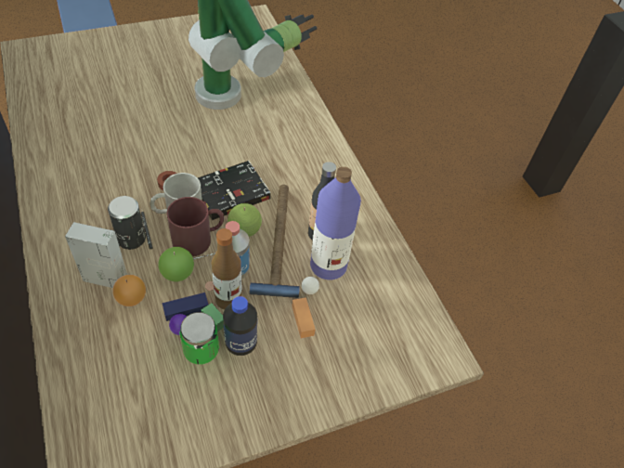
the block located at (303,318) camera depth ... 1.27 m
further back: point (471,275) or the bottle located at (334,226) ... point (471,275)
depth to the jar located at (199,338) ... 1.15 m
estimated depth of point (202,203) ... 1.35 m
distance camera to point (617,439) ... 2.10 m
